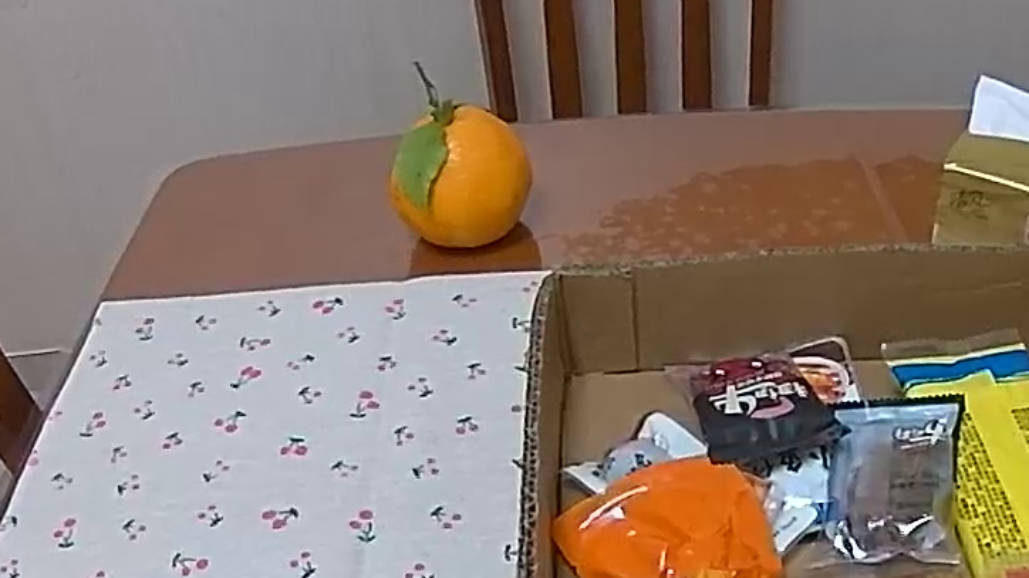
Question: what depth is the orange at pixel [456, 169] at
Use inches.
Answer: The estimated depth of the orange at pixel [456, 169] from the camera is 21.9 in.

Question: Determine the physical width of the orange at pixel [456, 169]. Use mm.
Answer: The orange at pixel [456, 169] is approximately 76 mm in width.

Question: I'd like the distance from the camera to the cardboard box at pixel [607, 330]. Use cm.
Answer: The cardboard box at pixel [607, 330] is at a depth of 47.9 cm.

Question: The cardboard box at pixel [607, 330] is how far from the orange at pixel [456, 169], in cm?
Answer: The straight-line distance between the orange at pixel [456, 169] and the cardboard box at pixel [607, 330] is 14.6 cm.

